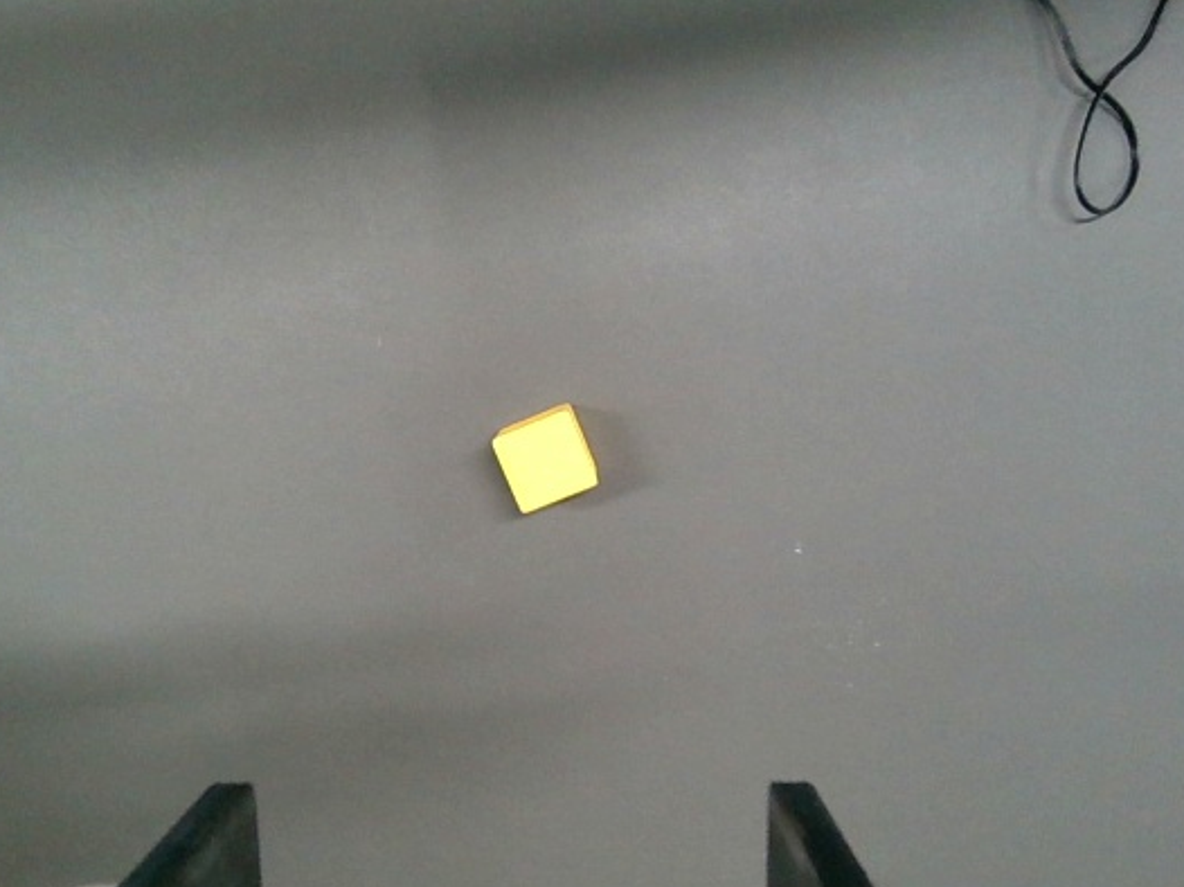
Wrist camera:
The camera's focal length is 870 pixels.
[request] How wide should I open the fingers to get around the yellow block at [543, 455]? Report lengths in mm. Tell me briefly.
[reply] About 53 millimetres across.
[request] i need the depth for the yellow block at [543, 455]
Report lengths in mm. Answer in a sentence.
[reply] That's 531 millimetres.
